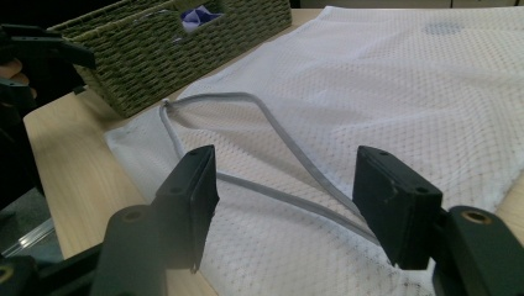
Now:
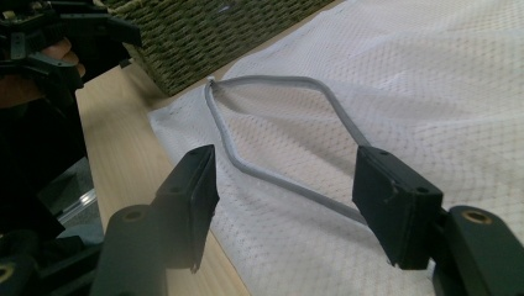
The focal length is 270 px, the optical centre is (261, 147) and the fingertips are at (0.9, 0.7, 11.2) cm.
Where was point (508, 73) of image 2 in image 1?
[397, 88]
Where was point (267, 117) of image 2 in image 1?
[215, 130]
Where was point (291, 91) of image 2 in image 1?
[236, 108]
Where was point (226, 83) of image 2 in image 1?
[179, 103]
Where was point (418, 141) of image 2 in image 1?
[333, 139]
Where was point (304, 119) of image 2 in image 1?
[246, 129]
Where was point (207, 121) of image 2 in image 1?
[162, 137]
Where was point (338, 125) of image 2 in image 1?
[272, 132]
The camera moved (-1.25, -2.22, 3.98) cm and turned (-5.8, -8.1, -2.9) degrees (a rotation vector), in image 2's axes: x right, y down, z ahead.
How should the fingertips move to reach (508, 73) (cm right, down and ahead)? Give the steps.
Same point in image 1: (397, 88)
Lens distortion: small
Without the rotation = (397, 88) rotated by (5.8, 8.1, 2.9) degrees = (458, 61)
Disparity in x = 458 - 508 = -50 px
Pixels from centre = 458 - 261 = 197 px
Depth = (focal length * move right - pixels from centre * move ahead) / disparity = (270 * (-1.25) - 197 * 3.98) / (-50) = (-337.5 - 784.06) / (-50) = -1121.56 / (-50) = 22.4 cm
Right of the camera ≈ 20.7 cm
Down from the camera ≈ -6.2 cm
From the fingertips = (right, down, depth) - fingertips = (20.7, -6.2, 22.4) - (0.9, 0.7, 11.2) = (19.8, -6.9, 11.2) cm
Would closing now pinch that exact spot? no
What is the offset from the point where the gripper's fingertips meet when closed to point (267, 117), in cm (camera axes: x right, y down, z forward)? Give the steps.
Same point in image 1: (215, 130)
Lens distortion: small
Without the rotation = (215, 130) rotated by (5.8, 8.1, 2.9) degrees = (255, 101)
Disparity in y = 101 - 117 = -16 px
Pixels from centre = 101 - 147 = -46 px
Depth = (focal length * move down - pixels from centre * move ahead) / disparity = (270 * (-2.22) - (-46) * 3.98) / (-16) = (-599.4 - (-183.08)) / (-16) = -416.32 / (-16) = 26.0 cm
Right of the camera = (x - centre x) * depth / focal length = (267 - 261) * 26.0 / 270 = 0.6 cm
Down from the camera = (y - centre y) * depth / focal length = (117 - 147) * 26.0 / 270 = -2.9 cm
From the fingertips = (right, down, depth) - fingertips = (0.6, -2.9, 26.0) - (0.9, 0.7, 11.2) = (-0.3, -3.6, 14.8) cm
Would closing now pinch that exact spot? no
